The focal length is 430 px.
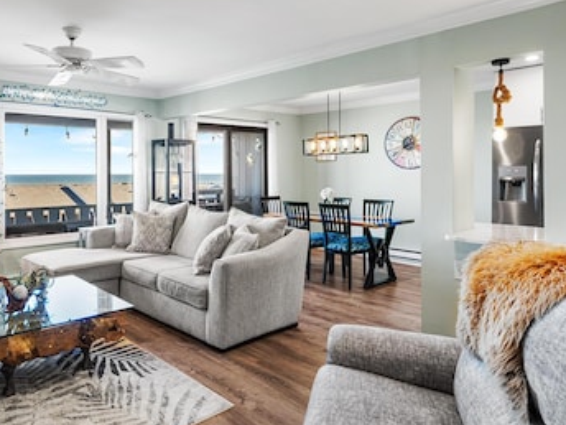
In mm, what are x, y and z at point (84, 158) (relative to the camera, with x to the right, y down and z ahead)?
(-2590, -687, 5225)

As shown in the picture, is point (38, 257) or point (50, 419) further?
point (38, 257)

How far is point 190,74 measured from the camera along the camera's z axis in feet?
16.3

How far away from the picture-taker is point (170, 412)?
8.11ft

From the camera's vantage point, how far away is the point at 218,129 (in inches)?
283

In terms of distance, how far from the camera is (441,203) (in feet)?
12.0

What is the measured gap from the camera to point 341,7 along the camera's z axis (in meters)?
3.13

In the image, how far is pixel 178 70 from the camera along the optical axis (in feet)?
15.4

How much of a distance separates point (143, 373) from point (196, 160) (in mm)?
3883

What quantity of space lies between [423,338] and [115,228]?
3572 millimetres

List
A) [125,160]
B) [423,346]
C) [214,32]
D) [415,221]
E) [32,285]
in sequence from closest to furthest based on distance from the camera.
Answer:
1. [423,346]
2. [32,285]
3. [214,32]
4. [125,160]
5. [415,221]

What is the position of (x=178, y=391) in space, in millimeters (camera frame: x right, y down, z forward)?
(-655, 1070, 2697)

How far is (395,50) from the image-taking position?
12.4 feet

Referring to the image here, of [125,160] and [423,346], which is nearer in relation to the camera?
[423,346]

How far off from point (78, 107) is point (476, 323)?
4.85m

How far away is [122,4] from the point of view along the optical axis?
270 cm

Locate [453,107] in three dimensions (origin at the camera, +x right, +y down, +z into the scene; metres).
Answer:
(1.24, -0.82, 3.55)

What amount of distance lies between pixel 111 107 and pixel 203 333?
3.42m

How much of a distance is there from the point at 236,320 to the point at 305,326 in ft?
2.85

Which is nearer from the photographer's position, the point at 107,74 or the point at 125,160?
the point at 107,74

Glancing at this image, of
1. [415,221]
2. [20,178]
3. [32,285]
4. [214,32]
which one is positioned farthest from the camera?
[415,221]

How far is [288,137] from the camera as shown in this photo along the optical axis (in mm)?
8327

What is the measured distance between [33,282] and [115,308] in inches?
25.9
